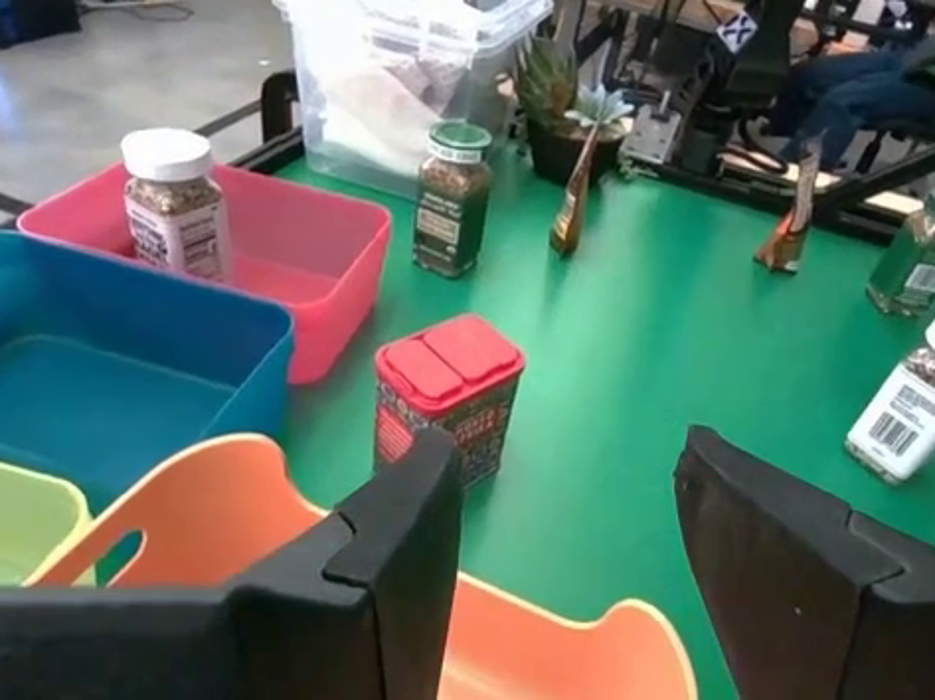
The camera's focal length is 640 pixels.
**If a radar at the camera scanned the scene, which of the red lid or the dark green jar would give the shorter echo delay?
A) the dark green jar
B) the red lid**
B

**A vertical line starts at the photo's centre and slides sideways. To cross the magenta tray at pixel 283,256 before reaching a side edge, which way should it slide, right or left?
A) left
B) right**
A

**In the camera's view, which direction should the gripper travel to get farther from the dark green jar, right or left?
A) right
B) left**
A

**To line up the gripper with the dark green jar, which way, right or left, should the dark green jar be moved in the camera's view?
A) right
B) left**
A

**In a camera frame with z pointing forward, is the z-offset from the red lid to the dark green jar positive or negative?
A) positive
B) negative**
A

